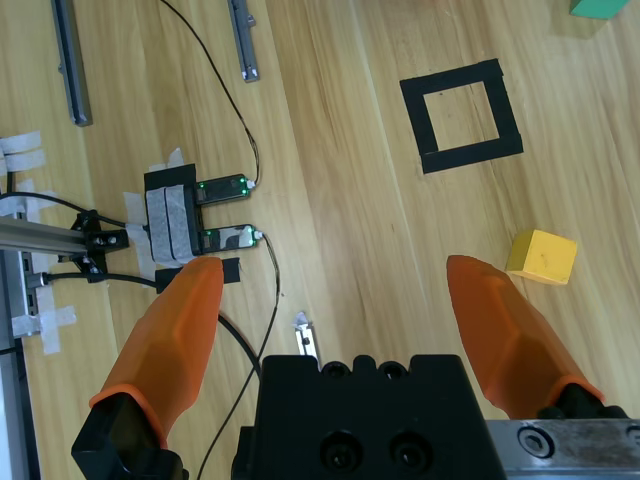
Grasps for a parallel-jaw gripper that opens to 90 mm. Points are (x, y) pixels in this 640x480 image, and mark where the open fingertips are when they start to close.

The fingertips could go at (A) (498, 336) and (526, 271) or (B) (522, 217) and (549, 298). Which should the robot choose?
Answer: B

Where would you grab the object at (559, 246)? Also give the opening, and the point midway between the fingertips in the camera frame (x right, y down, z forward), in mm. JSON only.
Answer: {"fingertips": [[527, 290], [541, 227]], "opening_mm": 61, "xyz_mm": [204, 10, 370]}

